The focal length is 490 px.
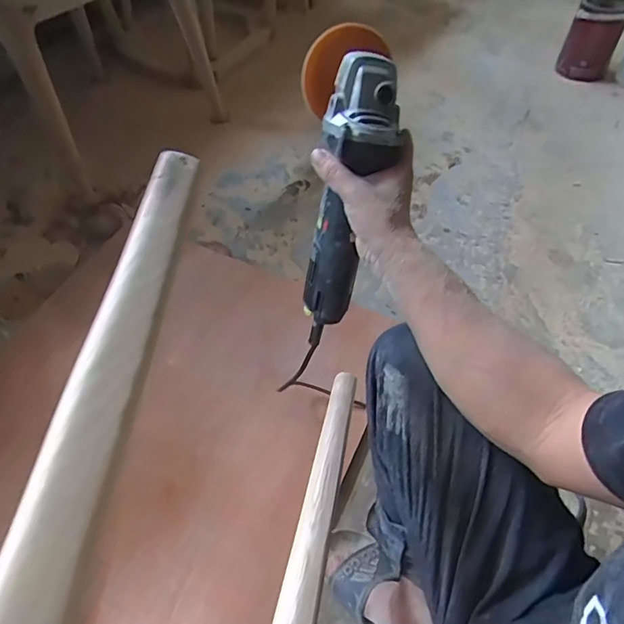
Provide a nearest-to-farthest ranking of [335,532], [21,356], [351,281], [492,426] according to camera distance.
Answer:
1. [492,426]
2. [351,281]
3. [335,532]
4. [21,356]

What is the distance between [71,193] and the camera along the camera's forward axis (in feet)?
4.202

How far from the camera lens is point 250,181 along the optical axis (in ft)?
4.455

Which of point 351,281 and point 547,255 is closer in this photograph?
point 351,281

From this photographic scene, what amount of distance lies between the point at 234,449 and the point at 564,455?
2.063 ft

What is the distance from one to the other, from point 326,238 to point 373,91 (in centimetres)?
14.5

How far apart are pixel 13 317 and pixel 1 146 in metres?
0.607

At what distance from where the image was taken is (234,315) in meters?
1.024

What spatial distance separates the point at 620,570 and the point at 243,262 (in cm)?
96.0

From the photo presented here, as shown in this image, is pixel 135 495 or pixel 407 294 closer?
pixel 407 294

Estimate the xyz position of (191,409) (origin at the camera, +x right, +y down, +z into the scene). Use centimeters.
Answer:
(-22.5, 18.3, 92.1)

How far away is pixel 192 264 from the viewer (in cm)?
106.4

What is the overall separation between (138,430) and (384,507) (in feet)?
1.651

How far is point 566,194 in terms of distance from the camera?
4.189ft

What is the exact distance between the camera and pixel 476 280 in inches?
44.27

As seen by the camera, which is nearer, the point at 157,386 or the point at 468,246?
the point at 157,386

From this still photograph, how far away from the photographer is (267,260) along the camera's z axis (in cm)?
117.3

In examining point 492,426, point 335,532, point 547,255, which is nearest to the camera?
point 492,426

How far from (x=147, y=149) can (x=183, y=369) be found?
1.004 meters

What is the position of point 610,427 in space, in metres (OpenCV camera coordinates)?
(0.204, 0.079, 0.337)

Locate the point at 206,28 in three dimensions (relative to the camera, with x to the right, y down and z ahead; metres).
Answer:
(-0.364, -0.982, 1.705)

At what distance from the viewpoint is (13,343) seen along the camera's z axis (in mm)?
1029

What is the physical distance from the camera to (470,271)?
115.0 cm
